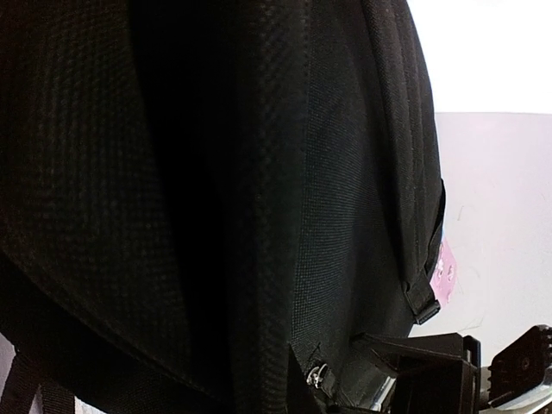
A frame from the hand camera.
nearer item, the spot at (385,170) vs the spot at (379,263): the spot at (385,170)
estimated depth of the spot at (267,42): 0.05 meters
camera-to-spot at (379,316) distance: 0.19 meters
